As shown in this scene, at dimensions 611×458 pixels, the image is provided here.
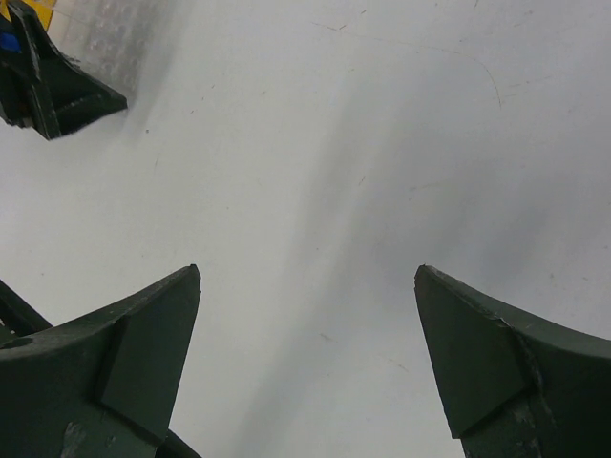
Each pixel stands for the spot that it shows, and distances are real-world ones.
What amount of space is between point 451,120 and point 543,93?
60mm

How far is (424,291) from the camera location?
0.455 feet

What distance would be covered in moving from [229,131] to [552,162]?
25.6 centimetres

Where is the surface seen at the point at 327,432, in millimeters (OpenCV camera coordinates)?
(14, 161, 298)

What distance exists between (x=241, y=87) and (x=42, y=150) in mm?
275

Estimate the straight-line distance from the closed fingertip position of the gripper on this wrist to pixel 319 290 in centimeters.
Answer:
15.7

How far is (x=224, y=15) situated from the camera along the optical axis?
0.34 metres

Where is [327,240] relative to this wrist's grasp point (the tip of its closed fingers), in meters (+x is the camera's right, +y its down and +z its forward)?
(0.016, -0.009, 0.152)

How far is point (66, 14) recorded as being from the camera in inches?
16.83

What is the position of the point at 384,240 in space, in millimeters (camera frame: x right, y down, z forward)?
(57, 7, 285)

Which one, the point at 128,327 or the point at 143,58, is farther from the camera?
the point at 143,58

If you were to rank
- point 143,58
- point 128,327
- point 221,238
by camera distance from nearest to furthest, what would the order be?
point 128,327
point 221,238
point 143,58

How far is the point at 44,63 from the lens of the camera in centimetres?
29.3

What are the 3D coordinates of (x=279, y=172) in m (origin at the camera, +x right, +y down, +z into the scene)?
(-0.026, -0.051, 0.320)

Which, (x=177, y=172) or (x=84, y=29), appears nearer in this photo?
(x=177, y=172)

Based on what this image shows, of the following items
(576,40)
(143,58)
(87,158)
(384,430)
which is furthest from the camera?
(87,158)

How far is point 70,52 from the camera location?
42.3cm

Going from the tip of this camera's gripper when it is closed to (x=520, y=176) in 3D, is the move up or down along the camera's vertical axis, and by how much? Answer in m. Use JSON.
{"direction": "up", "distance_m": 0.055}

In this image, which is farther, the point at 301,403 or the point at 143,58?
the point at 143,58

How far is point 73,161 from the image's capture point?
41.6 cm

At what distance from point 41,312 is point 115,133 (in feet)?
0.75

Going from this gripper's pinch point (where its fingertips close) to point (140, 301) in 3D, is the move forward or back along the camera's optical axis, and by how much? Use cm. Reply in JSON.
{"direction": "back", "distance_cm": 4.5}

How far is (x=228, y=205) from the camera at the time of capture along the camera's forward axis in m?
0.34

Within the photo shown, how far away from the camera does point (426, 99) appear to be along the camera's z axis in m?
0.28

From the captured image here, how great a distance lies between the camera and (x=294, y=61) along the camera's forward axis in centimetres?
31.7

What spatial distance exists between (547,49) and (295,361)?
11.56 inches

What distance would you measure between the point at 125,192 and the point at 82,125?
7.4cm
